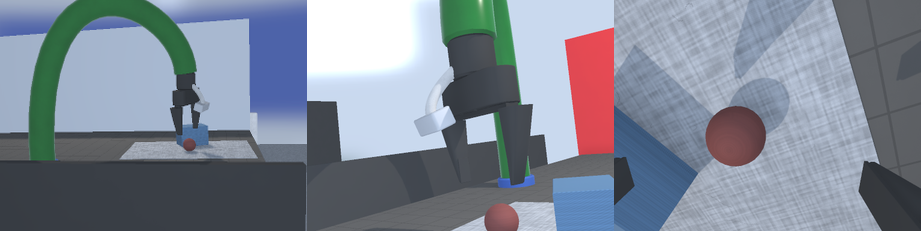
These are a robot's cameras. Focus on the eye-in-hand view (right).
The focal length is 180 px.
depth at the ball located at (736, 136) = 111 millimetres
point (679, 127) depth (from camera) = 158 millimetres
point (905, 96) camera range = 136 millimetres
